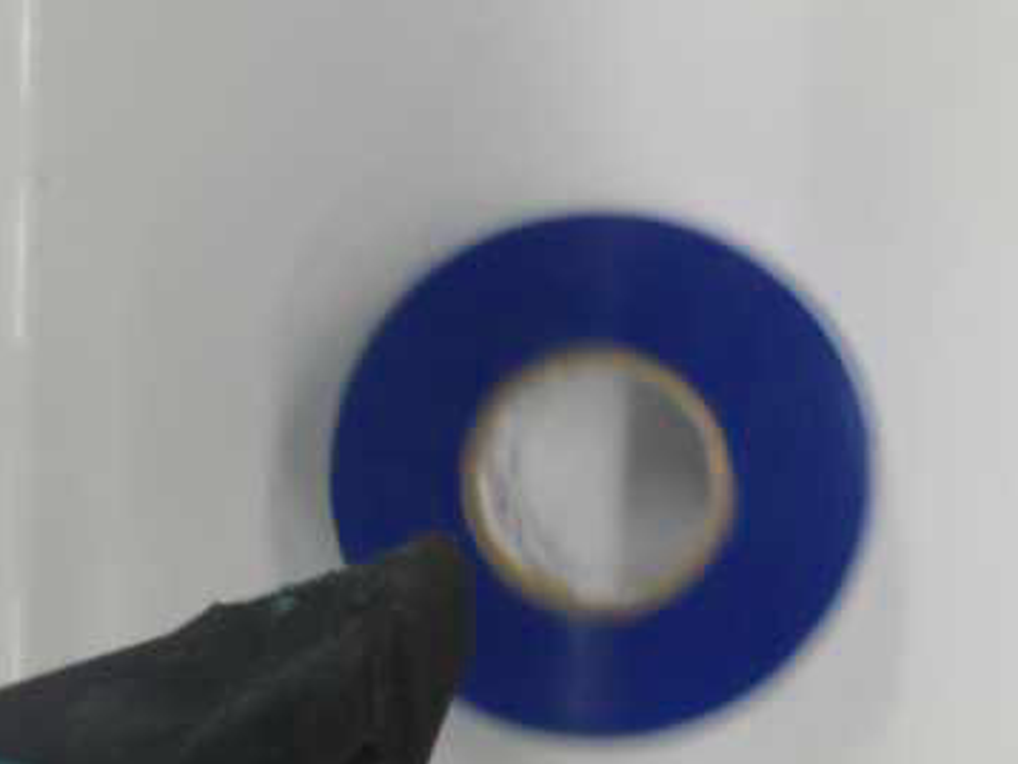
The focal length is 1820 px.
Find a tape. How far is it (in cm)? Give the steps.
Position in the image: (597, 648)
Opposite edges: (442, 265), (775, 671)
Apparent size = sqrt((775 - 442)^2 + (671 - 265)^2) = 525 px
Real size ≈ 6.9 cm
Distance = focal length * real size / apparent size = 1820 * 6.9 / 525 = 23.9 cm
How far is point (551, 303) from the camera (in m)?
0.236
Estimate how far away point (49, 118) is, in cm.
26.5
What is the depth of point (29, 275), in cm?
26.6
